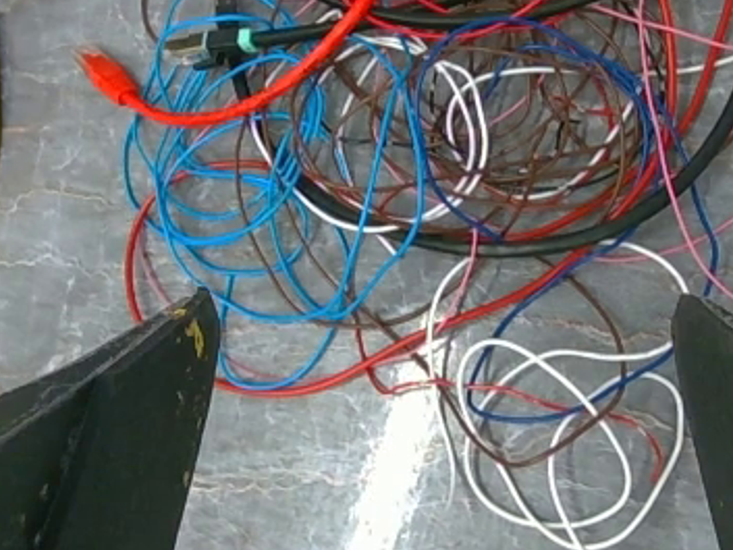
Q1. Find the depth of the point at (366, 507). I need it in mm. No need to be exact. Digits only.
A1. 315

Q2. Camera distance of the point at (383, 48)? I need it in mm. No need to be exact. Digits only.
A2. 333

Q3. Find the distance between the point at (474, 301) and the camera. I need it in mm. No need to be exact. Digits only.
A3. 311

